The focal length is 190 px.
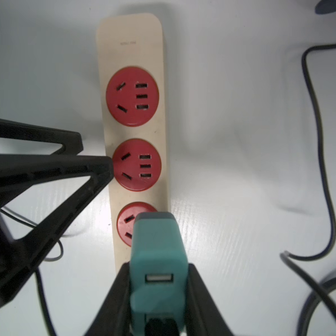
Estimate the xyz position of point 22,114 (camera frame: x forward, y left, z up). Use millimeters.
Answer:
(163, 132, 45)

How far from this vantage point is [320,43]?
0.14 meters

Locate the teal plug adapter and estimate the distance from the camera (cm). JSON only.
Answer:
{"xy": [155, 242], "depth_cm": 8.8}

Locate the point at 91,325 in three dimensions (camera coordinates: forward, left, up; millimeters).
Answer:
(53, 22, -42)

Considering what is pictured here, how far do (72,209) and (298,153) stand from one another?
17.2 cm

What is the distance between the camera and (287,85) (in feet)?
0.49

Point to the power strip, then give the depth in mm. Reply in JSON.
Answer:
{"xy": [131, 35], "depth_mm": 121}

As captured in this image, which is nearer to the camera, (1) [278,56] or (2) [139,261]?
(2) [139,261]

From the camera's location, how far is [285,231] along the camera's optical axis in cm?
17.2

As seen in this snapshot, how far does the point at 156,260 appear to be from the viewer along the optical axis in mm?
81

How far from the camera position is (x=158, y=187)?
140mm

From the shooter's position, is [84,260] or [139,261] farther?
[84,260]

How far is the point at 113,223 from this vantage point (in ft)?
0.49

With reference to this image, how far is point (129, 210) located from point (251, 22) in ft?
0.52

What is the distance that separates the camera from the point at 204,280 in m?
0.19

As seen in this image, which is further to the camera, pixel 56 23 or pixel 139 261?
pixel 56 23

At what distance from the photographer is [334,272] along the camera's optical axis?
178 mm

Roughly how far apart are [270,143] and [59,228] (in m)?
0.16

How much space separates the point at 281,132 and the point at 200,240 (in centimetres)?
11.0
